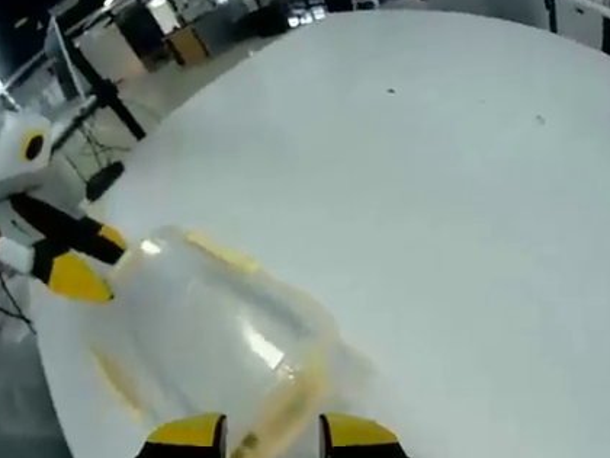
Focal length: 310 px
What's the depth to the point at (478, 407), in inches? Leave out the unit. 5.6
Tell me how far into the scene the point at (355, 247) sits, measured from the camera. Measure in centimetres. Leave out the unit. 24.7
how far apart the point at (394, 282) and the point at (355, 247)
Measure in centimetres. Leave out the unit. 4.5
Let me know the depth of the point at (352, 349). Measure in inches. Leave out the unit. 7.6
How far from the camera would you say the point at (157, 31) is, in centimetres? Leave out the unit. 395.9
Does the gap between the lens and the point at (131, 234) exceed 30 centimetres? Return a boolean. true
